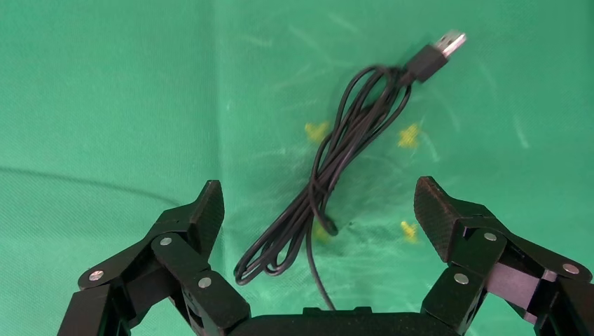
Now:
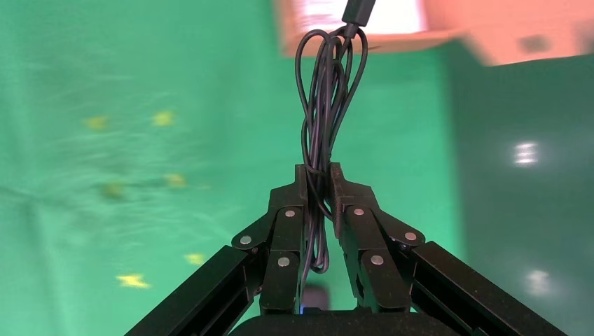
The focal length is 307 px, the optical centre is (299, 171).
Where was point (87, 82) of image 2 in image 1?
[339, 60]
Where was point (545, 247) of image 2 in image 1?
out of view
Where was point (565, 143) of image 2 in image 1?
out of view
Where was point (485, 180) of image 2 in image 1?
out of view
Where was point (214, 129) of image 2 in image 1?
[501, 153]
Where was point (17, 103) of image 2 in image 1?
[248, 83]
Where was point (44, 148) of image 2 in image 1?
[269, 152]
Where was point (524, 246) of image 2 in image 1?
out of view
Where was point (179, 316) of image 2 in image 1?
on the gripper
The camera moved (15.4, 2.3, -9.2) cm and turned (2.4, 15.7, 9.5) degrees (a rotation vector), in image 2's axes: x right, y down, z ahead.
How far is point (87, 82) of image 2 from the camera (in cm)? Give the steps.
Match in image 1: (339, 60)
Lens distortion: small
With the camera's turn undone = (339, 60) rotated by (-2.4, -15.7, -9.5) degrees = (237, 75)
Shift in x = 237 − 87 = 150 px
Pixels from centre = 237 − 299 = -62 px
Depth = (focal length × move right − pixels from centre × move ahead) / shift = (307 × 15.4 − (-62) × (-9.2)) / 150 = (4727.8 − 570.4) / 150 = 4157.4 / 150 = 27.7 cm
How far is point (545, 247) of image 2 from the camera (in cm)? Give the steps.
Match in image 1: out of view, so can't triangulate
Estimated depth ≈ 44.7 cm
